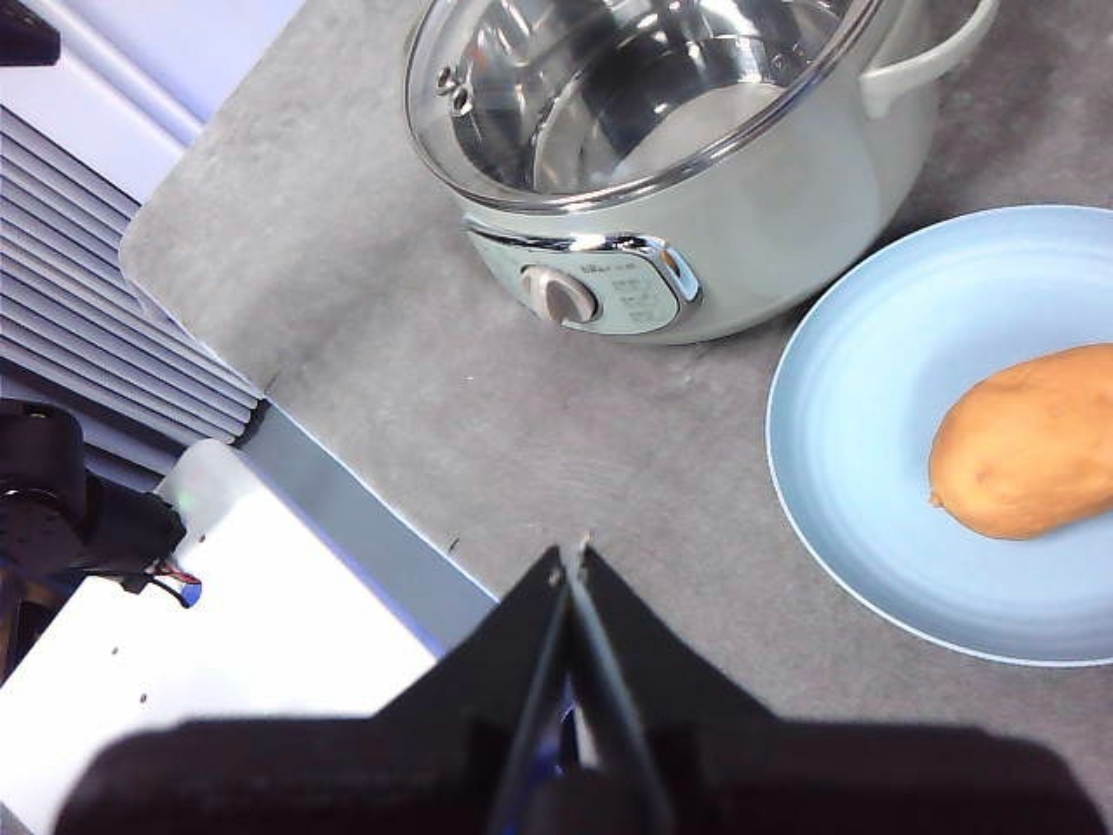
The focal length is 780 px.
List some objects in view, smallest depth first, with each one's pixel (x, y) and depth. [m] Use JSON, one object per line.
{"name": "white electric cooking pot", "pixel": [571, 270], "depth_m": 0.348}
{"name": "light blue plate", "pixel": [861, 392], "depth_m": 0.371}
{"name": "glass pot lid", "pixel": [519, 105], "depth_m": 0.451}

